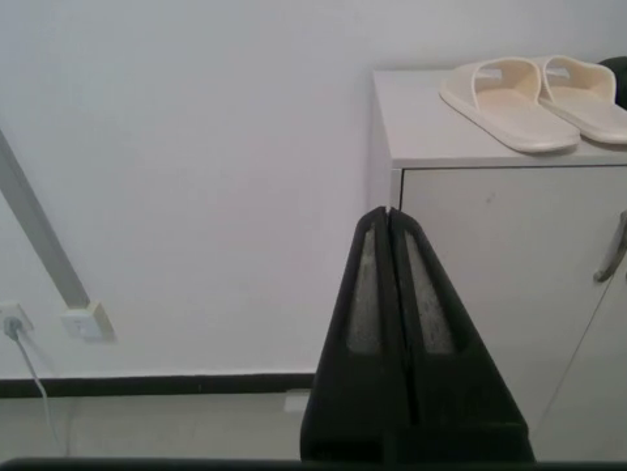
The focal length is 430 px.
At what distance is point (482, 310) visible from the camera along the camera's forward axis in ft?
1.671

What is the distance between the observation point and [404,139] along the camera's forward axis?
41.9 cm

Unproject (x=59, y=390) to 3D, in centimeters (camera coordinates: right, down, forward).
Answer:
(-63.4, 38.8, 110.0)

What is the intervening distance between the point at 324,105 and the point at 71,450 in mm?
925

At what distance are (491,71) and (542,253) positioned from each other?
21.7 cm

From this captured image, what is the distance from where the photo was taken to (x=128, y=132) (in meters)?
0.710

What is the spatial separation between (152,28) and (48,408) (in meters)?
0.965

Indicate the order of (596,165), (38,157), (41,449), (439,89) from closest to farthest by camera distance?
1. (596,165)
2. (439,89)
3. (38,157)
4. (41,449)

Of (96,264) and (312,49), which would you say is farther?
(96,264)

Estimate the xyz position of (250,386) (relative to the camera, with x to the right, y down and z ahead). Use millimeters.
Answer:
(-160, 381, 1077)

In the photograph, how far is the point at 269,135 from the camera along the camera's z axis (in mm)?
705

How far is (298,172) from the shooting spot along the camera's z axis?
0.738 m

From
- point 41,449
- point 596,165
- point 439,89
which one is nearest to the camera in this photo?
point 596,165

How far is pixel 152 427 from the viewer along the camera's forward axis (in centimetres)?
104.6

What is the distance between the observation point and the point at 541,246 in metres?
0.448

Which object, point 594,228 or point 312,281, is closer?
point 594,228

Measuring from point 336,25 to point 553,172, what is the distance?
1.248ft

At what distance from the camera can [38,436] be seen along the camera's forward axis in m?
1.047

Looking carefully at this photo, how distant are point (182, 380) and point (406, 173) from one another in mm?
890

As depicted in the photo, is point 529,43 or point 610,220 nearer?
point 610,220

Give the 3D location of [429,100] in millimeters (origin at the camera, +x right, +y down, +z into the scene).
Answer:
(143, -168, 515)

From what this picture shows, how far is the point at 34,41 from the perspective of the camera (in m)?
0.637

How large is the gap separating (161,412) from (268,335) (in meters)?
0.353
